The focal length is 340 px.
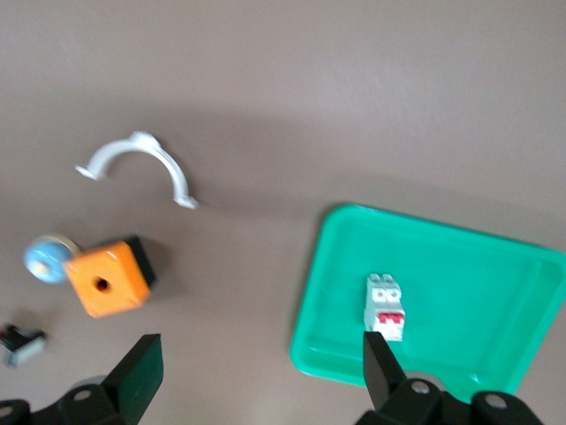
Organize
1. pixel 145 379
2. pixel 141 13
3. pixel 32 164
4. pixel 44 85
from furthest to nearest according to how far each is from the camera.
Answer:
1. pixel 32 164
2. pixel 44 85
3. pixel 141 13
4. pixel 145 379

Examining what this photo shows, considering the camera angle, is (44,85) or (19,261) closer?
(44,85)

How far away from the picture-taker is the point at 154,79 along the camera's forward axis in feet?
1.351

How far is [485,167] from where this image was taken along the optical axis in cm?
42.1

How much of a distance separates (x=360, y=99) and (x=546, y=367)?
1.574 feet

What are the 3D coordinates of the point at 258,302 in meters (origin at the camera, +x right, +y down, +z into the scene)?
(-0.039, 0.128, 0.497)

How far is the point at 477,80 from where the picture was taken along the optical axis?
39.1 cm

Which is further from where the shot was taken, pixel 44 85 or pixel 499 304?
pixel 499 304

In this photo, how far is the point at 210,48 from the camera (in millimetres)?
397

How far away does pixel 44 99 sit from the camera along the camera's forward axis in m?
0.426

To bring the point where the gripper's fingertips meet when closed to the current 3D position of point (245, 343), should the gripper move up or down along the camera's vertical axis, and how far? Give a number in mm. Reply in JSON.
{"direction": "down", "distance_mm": 137}

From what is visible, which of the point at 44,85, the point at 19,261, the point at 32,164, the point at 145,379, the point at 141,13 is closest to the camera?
the point at 145,379

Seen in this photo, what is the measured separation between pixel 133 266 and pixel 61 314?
0.190 meters

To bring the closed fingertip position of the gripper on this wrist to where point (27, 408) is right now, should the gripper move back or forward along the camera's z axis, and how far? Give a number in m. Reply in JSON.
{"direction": "back", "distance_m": 0.063}

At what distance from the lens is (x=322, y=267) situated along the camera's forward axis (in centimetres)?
44.8

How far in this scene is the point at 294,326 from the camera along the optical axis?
506 millimetres

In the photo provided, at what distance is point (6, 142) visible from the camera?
1.462 feet

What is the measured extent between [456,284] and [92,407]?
1.559 feet

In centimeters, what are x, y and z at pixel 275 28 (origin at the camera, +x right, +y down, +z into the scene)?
(-1.1, -21.1, 38.7)

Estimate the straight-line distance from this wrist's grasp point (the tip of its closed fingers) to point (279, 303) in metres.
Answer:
0.339

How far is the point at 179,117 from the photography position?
424mm

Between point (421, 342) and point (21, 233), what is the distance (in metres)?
0.600

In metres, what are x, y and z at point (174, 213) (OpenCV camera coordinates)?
(-0.150, 0.000, 0.463)

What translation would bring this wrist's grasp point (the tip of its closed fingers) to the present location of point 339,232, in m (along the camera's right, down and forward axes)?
(0.082, -0.035, 0.291)

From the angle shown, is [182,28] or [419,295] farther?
[419,295]

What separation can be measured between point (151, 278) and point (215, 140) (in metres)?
0.215

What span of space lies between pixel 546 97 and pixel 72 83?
0.566 m
